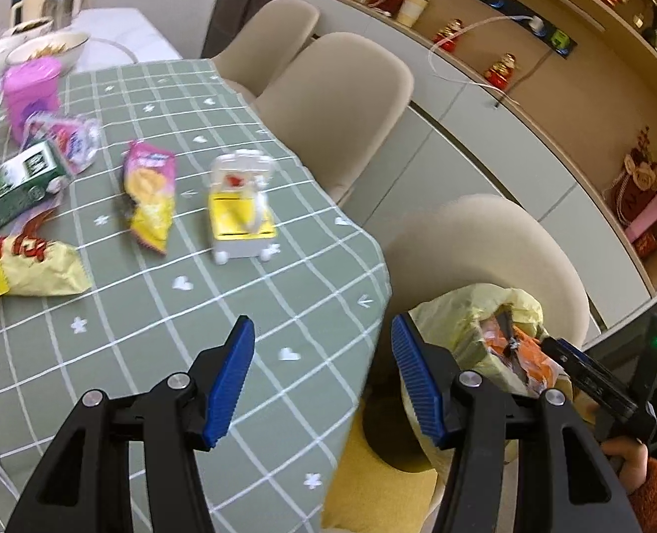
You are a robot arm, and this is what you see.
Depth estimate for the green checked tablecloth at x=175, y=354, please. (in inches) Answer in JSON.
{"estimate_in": 8.1}
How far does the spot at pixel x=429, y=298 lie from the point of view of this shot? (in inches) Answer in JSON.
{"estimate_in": 16.6}
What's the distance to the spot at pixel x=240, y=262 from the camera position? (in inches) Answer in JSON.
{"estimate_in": 10.8}
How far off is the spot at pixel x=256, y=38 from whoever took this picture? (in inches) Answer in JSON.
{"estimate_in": 37.5}
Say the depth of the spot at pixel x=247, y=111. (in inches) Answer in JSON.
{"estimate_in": 16.6}
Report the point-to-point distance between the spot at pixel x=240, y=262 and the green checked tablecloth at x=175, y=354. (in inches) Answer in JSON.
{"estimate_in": 4.1}
